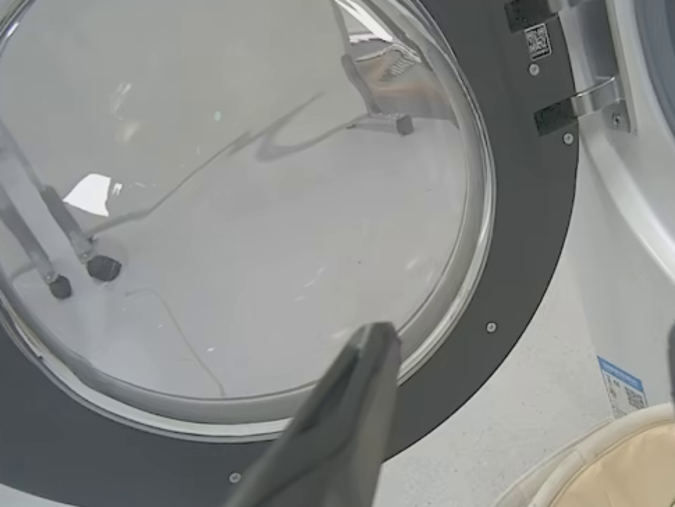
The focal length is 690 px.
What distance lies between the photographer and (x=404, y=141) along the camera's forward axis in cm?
44.9

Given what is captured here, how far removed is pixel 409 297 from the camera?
49.4 cm

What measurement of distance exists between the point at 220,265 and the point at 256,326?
49 mm

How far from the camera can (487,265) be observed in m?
0.49

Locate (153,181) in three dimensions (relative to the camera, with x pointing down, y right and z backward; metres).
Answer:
(-0.041, -0.100, -0.429)

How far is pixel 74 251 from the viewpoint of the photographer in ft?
1.41

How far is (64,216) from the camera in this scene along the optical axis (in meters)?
0.42

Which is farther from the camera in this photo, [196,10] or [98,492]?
[98,492]

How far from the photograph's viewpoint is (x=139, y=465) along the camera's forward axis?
479 millimetres

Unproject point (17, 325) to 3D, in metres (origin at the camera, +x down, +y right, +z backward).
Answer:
(0.039, -0.169, -0.432)

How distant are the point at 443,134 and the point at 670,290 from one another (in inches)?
8.89

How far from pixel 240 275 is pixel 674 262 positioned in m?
0.32

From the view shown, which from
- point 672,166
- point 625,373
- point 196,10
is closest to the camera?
point 196,10

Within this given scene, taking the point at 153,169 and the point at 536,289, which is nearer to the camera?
the point at 153,169

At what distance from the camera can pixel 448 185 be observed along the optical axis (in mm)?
465

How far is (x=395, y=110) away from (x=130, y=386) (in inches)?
9.13

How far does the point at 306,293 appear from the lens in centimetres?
47.5

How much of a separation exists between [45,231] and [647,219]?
1.317 ft

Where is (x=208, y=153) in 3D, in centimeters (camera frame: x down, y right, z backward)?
(-5.8, -7.2, -43.0)

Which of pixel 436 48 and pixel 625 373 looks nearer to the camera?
pixel 436 48

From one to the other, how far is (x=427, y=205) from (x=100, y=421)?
0.24 metres

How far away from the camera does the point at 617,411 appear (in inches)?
27.64

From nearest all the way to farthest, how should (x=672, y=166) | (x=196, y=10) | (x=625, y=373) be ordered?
(x=196, y=10), (x=672, y=166), (x=625, y=373)
